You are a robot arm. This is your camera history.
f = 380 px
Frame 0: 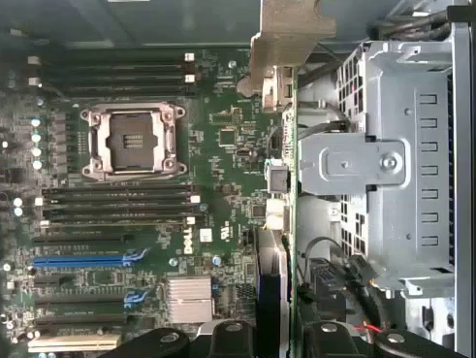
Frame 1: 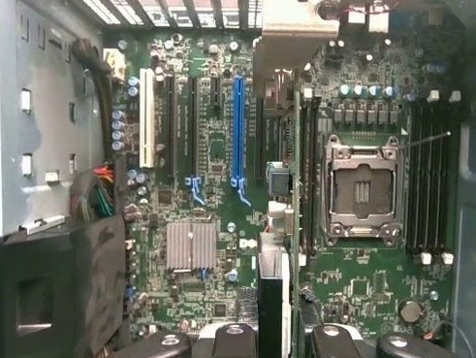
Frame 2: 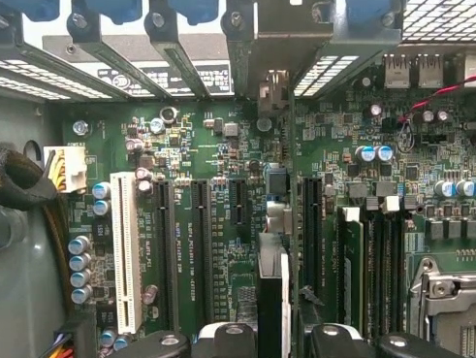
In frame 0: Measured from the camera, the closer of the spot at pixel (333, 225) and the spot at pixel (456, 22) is the spot at pixel (456, 22).
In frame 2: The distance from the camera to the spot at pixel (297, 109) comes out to 21.0 cm.
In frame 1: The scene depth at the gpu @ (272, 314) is 12.3 cm.
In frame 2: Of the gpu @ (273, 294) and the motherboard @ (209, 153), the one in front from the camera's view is the gpu.
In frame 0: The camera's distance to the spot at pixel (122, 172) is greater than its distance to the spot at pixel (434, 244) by 12.1 cm.
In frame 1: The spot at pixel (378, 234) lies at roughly 34.8 cm from the camera.
